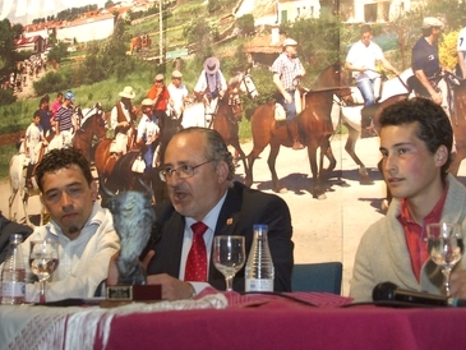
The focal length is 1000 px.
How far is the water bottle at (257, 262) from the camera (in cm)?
225.0
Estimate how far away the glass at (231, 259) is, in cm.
230.0
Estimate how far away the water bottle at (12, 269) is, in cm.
269.0
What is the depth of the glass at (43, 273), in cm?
247.0
